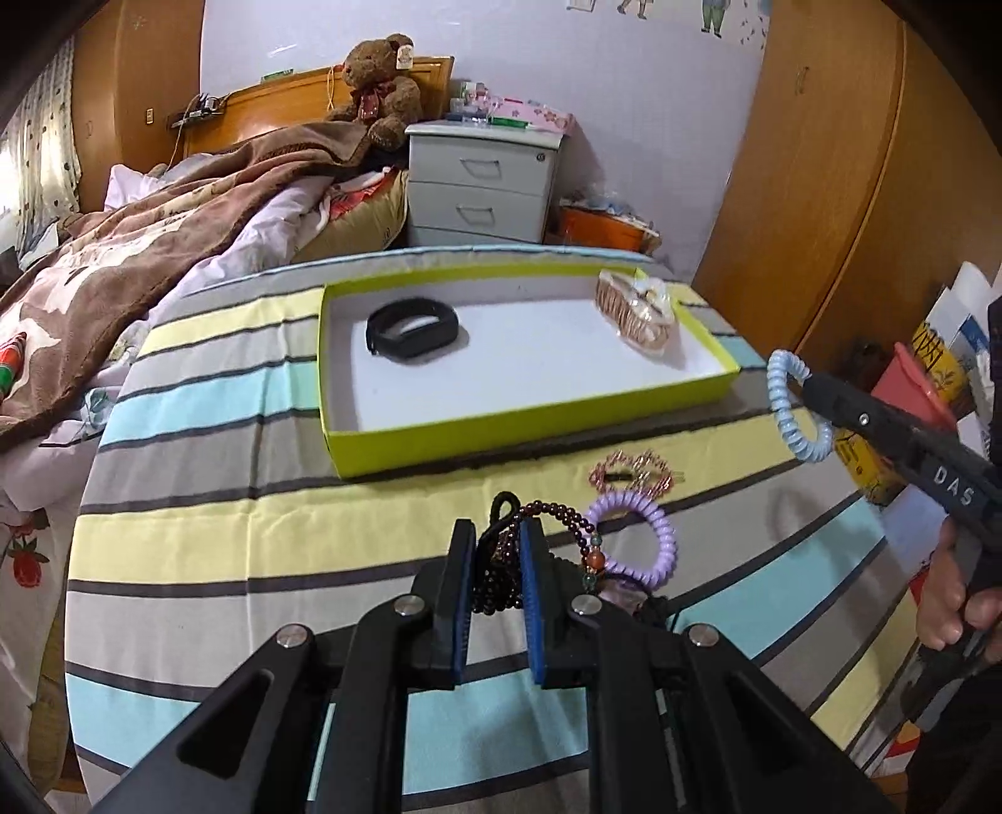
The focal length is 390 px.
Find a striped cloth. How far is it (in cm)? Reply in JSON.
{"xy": [220, 530], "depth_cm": 15.5}
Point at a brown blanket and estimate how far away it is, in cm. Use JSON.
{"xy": [196, 224], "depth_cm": 57.5}
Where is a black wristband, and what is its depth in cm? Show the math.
Location: (419, 340)
Edge pixels: (365, 336), (458, 320)
Size in the image = sqrt((458 - 365)**2 + (336 - 320)**2) = 94 px
Actual size ~ 6.3 cm
Depth = focal length * actual size / size in the image = 390 * 6.3 / 94 = 26.1 cm
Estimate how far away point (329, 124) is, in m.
0.79
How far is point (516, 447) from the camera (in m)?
0.21
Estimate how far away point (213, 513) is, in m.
0.16
